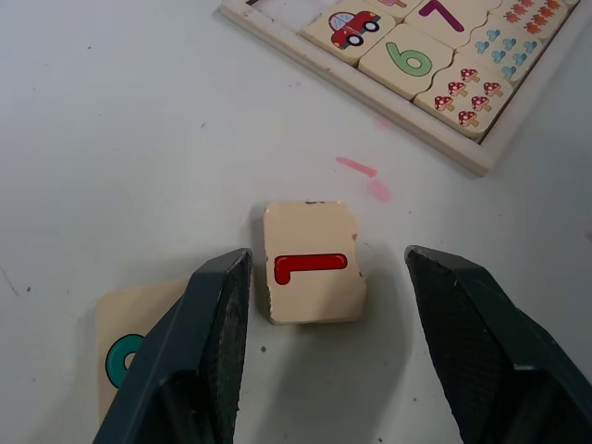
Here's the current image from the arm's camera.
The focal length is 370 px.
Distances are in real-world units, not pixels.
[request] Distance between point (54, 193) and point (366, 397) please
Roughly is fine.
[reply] 11 cm
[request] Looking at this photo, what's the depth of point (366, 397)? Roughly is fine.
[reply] 9 cm
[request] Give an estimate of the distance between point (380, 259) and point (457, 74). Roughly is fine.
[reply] 8 cm
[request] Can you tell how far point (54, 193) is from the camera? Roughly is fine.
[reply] 11 cm
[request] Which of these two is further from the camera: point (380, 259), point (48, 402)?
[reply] point (380, 259)
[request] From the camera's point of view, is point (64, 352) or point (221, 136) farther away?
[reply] point (221, 136)
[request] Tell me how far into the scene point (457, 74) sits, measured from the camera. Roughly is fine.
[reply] 14 cm
